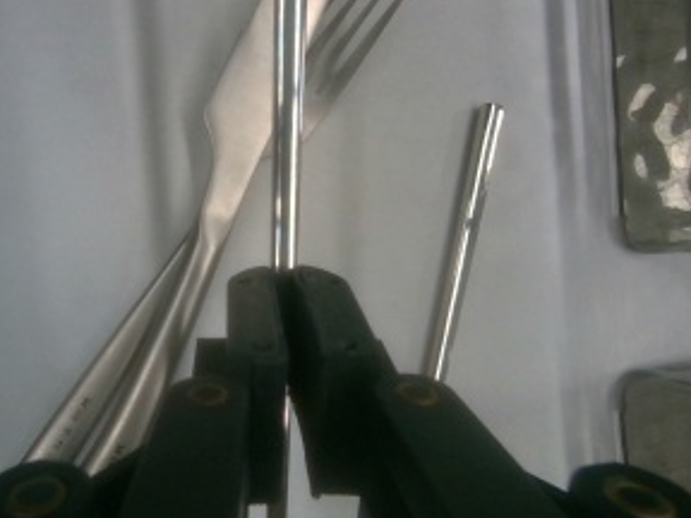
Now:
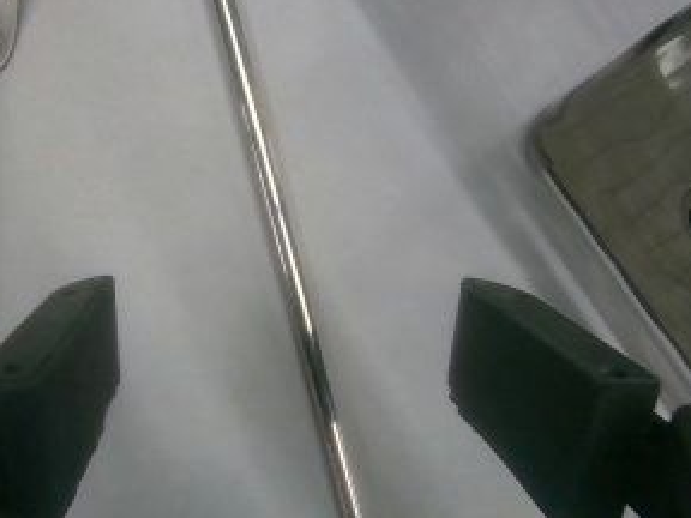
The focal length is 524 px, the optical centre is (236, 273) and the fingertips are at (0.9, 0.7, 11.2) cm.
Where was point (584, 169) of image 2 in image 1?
[648, 431]
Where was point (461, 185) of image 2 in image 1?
[560, 396]
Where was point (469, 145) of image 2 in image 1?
[578, 369]
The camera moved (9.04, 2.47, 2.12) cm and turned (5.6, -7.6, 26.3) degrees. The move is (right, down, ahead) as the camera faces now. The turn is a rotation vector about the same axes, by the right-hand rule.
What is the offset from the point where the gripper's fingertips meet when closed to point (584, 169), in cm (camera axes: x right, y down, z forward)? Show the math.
In image 1: (648, 431)
Lens distortion: small
Corrected for the turn = (648, 431) rotated by (-5.6, 7.6, -26.3) degrees = (828, 262)
Parallax in x = 828 - 584 = 244 px
Pixels from centre = 828 - 236 = 592 px
Depth = (focal length · move right - pixels from centre · move ahead) / parallax = (524 · 9.04 - 592 · 2.12) / 244 = (4736.96 - 1255.04) / 244 = 3481.92 / 244 = 14.3 cm
Right of the camera = (x - centre x) · depth / focal length = (584 - 236) · 14.3 / 524 = 9.5 cm
Down from the camera = (y - centre y) · depth / focal length = (169 - 273) · 14.3 / 524 = -2.8 cm
Offset = (right, down, depth) - fingertips = (9.5, -2.8, 14.3) - (0.9, 0.7, 11.2) = (8.6, -3.5, 3.1) cm
If I closed now, would that point be between the fingertips? no
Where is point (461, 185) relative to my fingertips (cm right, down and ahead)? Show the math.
In image 1: (560, 396)
Lens distortion: small
Corrected for the turn = (560, 396) rotated by (-5.6, 7.6, -26.3) degrees = (706, 271)
Parallax in x = 706 - 461 = 245 px
Pixels from centre = 706 - 236 = 470 px
Depth = (focal length · move right - pixels from centre · move ahead) / parallax = (524 · 9.04 - 470 · 2.12) / 245 = (4736.96 - 996.4) / 245 = 3740.56 / 245 = 15.3 cm
Right of the camera = (x - centre x) · depth / focal length = (461 - 236) · 15.3 / 524 = 6.6 cm
Down from the camera = (y - centre y) · depth / focal length = (185 - 273) · 15.3 / 524 = -2.6 cm
Offset = (right, down, depth) - fingertips = (6.6, -2.6, 15.3) - (0.9, 0.7, 11.2) = (5.7, -3.3, 4.1) cm
If I closed now, would that point be between the fingertips? no
